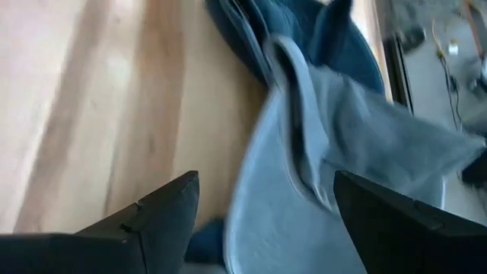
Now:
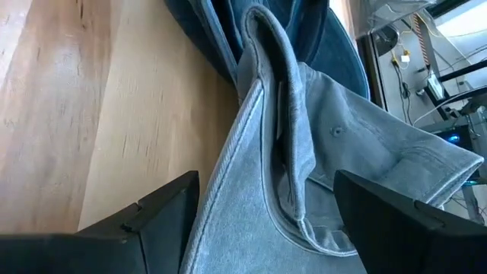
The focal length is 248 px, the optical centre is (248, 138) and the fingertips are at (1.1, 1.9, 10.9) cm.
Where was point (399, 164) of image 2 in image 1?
[408, 148]
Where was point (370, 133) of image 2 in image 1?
[382, 125]
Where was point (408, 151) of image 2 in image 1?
[416, 139]
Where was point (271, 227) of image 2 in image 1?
[292, 191]
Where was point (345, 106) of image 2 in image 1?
[363, 103]
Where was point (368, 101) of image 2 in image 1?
[387, 99]
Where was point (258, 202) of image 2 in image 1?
[282, 173]
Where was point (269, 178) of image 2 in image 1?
[290, 157]
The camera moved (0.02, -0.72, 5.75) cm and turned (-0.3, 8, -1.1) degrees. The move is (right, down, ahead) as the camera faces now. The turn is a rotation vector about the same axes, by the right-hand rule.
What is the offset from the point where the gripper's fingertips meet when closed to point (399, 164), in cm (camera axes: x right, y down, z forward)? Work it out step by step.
Match in image 1: (408, 148)
Lens distortion: small
With the camera's turn undone = (408, 148) rotated by (0.3, -8, 1.1) degrees = (363, 149)
Parallax in x = 363 − 399 = -36 px
Pixels from centre = 363 − 248 = 115 px
Depth = (focal length × move right − pixels from centre × move ahead) ÷ parallax = (248 × 0.02 − 115 × 5.75) ÷ (-36) = (4.96 − 661.25) ÷ (-36) = -656.29 ÷ (-36) = 18.2 cm
Right of the camera = (x − centre x) × depth ÷ focal length = (399 − 248) × 18.2 ÷ 248 = 11.1 cm
Down from the camera = (y − centre y) × depth ÷ focal length = (164 − 138) × 18.2 ÷ 248 = 1.9 cm
Offset = (right, down, depth) − fingertips = (11.1, 1.9, 18.2) − (1.1, 1.9, 10.9) = (10.0, 0.0, 7.3) cm
Is that point where the fingertips would close? no
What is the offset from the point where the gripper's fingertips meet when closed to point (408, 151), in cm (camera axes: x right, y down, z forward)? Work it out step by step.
Match in image 1: (416, 139)
Lens distortion: small
With the camera's turn undone = (416, 139) rotated by (0.3, -8, 1.1) degrees = (370, 140)
Parallax in x = 370 − 408 = -38 px
Pixels from centre = 370 − 248 = 122 px
Depth = (focal length × move right − pixels from centre × move ahead) ÷ parallax = (248 × 0.02 − 122 × 5.75) ÷ (-38) = (4.96 − 701.5) ÷ (-38) = -696.54 ÷ (-38) = 18.3 cm
Right of the camera = (x − centre x) × depth ÷ focal length = (408 − 248) × 18.3 ÷ 248 = 11.8 cm
Down from the camera = (y − centre y) × depth ÷ focal length = (151 − 138) × 18.3 ÷ 248 = 1.0 cm
Offset = (right, down, depth) − fingertips = (11.8, 1.0, 18.3) − (1.1, 1.9, 10.9) = (10.7, -0.9, 7.4) cm
Is that point where the fingertips would close? no
